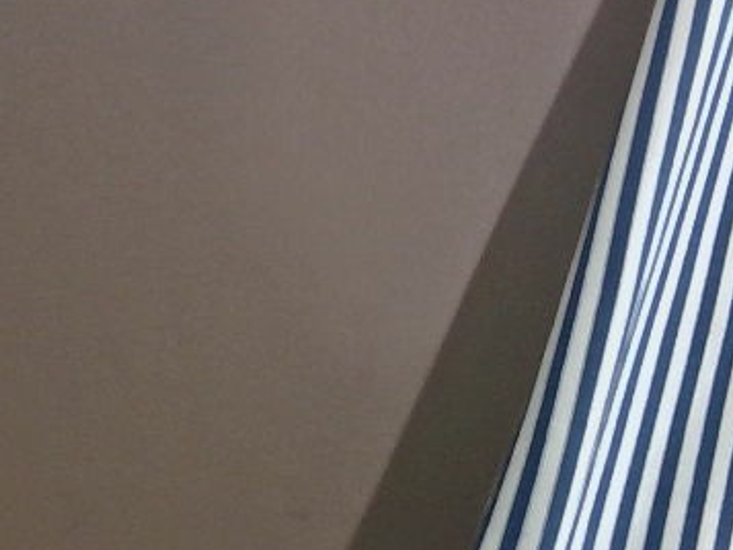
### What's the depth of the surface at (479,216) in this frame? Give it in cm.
around 20.2 cm

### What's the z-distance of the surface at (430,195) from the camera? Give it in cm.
around 20.1 cm

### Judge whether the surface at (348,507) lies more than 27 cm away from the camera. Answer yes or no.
no

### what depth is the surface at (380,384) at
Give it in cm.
around 19.6 cm

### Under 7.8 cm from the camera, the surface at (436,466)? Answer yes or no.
no

